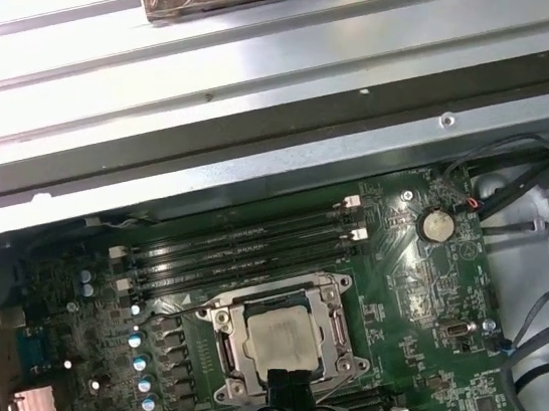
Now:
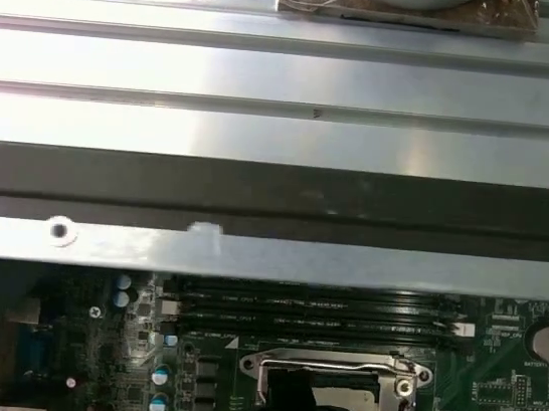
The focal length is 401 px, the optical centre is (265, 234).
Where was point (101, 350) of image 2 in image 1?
[85, 335]
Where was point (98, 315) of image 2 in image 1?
[74, 308]
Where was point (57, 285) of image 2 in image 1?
[37, 295]
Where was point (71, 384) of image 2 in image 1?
[68, 365]
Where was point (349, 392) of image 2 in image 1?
[285, 310]
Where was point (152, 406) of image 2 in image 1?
[135, 365]
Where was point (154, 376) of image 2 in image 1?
[130, 342]
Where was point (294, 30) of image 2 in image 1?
[167, 34]
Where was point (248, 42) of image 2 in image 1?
[133, 56]
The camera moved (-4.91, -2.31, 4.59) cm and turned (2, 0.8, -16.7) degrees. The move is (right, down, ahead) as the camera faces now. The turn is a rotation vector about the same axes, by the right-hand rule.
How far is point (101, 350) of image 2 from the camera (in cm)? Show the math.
In image 1: (85, 335)
Lens distortion: small
With the camera's turn undone = (85, 335) rotated by (-2, -0.8, 16.7) degrees = (53, 293)
Shift in y = 293 − 350 = -57 px
Pixels from centre = 293 − 234 = 59 px
Depth = (focal length × move down − pixels from centre × move ahead) ÷ shift = (401 × (-2.31) − 59 × 4.59) ÷ (-57) = (-926.31 − 270.81) ÷ (-57) = -1197.12 ÷ (-57) = 21.0 cm
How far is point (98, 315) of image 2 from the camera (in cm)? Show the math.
In image 1: (74, 308)
Lens distortion: small
With the camera's turn undone = (74, 308) rotated by (-2, -0.8, 16.7) degrees = (51, 263)
Shift in y = 263 − 315 = -52 px
Pixels from centre = 263 − 234 = 29 px
Depth = (focal length × move down − pixels from centre × move ahead) ÷ shift = (401 × (-2.31) − 29 × 4.59) ÷ (-52) = (-926.31 − 133.11) ÷ (-52) = -1059.42 ÷ (-52) = 20.4 cm
